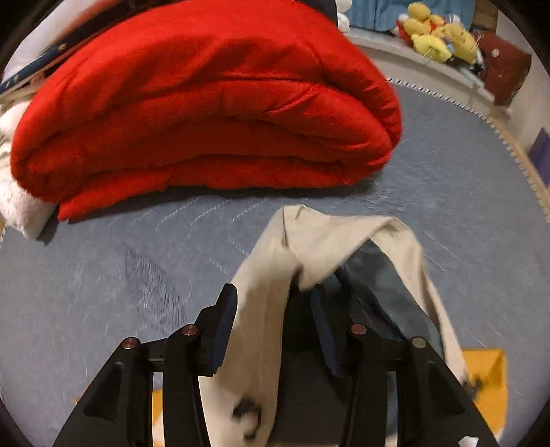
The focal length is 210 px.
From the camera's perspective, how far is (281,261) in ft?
0.574

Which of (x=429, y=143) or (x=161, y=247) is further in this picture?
(x=429, y=143)

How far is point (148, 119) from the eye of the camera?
0.130m

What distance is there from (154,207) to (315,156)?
0.790 feet

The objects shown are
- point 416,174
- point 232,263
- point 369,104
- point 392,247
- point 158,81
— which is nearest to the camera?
point 158,81

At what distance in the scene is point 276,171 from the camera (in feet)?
0.745

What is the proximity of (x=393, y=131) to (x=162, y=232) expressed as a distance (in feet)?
1.020

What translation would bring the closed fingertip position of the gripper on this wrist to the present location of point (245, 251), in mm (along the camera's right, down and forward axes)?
(-31, -13, 115)

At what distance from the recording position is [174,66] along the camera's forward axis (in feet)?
0.313

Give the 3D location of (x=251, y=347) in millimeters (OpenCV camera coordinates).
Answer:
(-17, 87, 144)

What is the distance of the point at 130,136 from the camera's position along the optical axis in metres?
0.142

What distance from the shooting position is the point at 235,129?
16.1cm

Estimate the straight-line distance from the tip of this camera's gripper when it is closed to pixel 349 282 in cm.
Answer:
7.4

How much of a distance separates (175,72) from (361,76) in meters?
0.141

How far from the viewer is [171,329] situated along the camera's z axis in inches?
8.02

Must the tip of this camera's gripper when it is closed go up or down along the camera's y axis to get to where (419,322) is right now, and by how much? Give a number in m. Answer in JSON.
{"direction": "down", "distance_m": 0.035}

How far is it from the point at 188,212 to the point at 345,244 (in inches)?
8.18

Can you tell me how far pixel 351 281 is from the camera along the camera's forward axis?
166 millimetres

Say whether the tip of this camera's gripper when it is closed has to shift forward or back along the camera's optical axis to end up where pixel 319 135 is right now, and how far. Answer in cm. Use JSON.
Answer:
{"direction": "forward", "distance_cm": 3.2}

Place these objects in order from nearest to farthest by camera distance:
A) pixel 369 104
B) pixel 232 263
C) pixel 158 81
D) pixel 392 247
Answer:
pixel 158 81, pixel 369 104, pixel 392 247, pixel 232 263

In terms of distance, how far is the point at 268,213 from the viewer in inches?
10.54

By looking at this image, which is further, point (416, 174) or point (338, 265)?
point (416, 174)

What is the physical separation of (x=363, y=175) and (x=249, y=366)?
22.9 centimetres

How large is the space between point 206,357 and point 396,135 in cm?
25.2

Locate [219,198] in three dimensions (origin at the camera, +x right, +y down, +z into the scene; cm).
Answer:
(-7.4, -4.8, 28.4)

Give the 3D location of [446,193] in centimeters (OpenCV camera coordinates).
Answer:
(30.1, -6.9, 27.4)

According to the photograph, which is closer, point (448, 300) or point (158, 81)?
point (158, 81)
